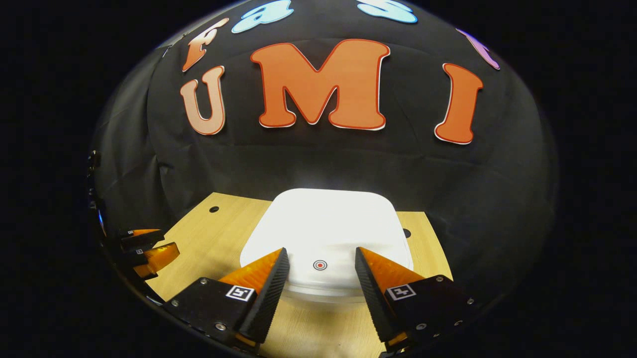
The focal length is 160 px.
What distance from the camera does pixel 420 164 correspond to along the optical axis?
41.5cm

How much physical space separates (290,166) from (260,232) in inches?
13.36

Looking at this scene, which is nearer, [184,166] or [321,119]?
[321,119]

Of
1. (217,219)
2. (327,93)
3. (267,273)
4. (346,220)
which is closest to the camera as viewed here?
(267,273)

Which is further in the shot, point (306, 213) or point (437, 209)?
point (437, 209)

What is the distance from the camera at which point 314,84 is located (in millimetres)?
303

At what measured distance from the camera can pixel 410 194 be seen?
50.3cm

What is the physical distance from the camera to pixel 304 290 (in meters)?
0.125

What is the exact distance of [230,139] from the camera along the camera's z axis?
45.7 centimetres

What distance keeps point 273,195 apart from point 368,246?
1.709 feet

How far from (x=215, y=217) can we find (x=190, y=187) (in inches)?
8.68

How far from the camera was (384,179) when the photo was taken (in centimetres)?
47.6

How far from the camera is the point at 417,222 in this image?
20.61 inches

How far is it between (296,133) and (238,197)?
490 mm

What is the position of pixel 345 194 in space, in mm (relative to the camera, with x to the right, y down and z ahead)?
(42, 22, 258)

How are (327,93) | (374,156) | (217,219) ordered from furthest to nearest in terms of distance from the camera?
(217,219) > (374,156) > (327,93)

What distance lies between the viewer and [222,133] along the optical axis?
441 mm

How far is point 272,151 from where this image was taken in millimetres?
466

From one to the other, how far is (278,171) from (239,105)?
0.279 meters

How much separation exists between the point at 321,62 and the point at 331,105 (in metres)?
0.127

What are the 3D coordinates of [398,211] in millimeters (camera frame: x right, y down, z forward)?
(321, 132, 581)

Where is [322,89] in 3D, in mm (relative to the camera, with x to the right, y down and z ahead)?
(7, -247, 310)
